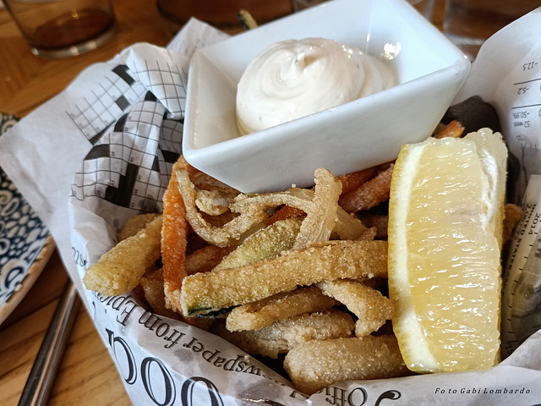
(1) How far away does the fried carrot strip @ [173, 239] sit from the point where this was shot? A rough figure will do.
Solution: About 9 in.
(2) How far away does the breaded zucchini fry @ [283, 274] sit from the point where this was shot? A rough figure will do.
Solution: About 8 in.
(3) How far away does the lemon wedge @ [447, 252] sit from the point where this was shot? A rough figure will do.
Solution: About 8 in.
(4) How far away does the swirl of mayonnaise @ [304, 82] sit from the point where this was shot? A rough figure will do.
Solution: About 9 in.
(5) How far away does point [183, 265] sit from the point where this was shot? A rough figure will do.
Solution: About 9 in.
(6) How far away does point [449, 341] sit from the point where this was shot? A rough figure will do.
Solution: About 8 in.
